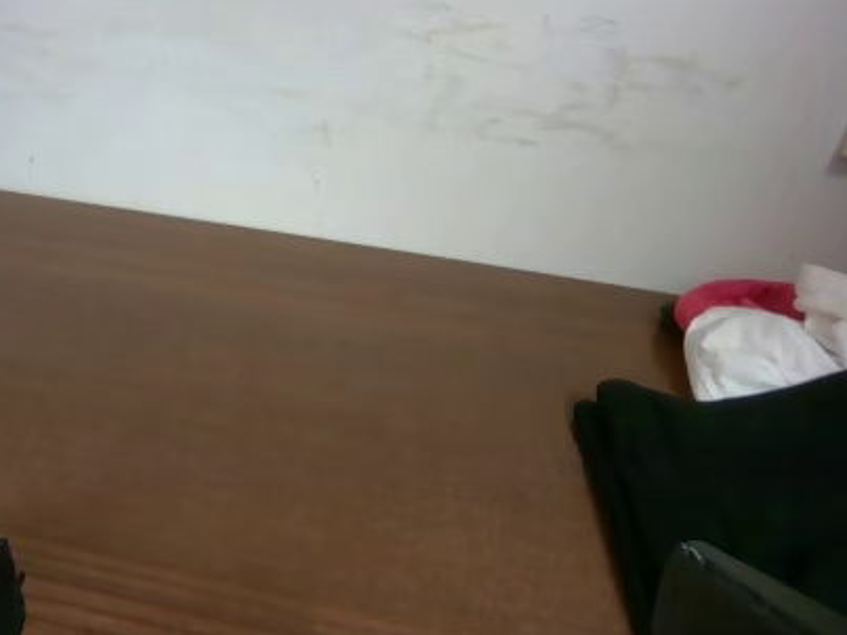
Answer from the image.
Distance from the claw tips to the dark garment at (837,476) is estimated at 15.2 inches.
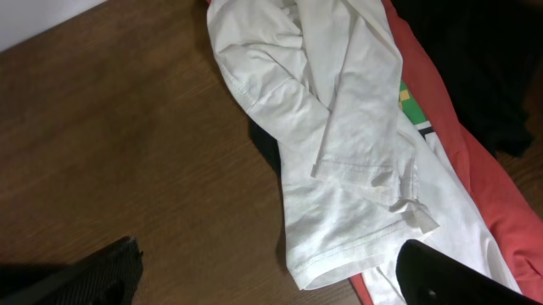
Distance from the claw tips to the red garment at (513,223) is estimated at 11.5 inches.
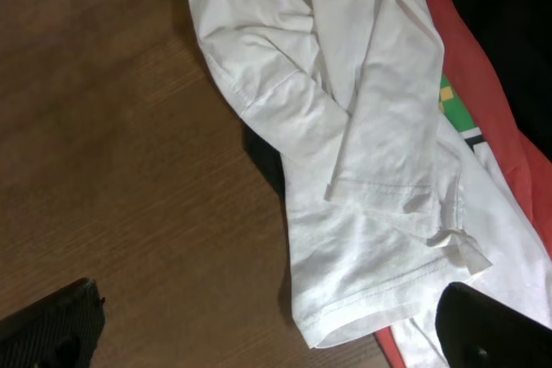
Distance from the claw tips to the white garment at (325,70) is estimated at 8.4 inches.
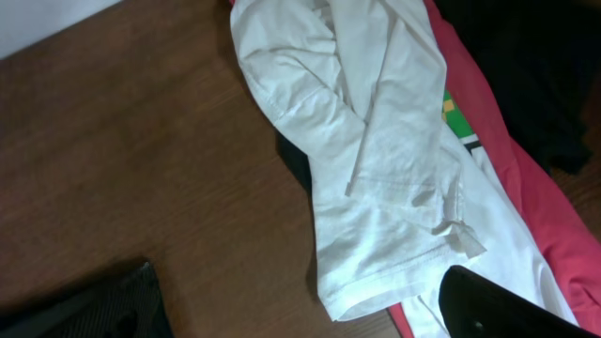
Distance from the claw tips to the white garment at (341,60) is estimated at 8.7 inches.
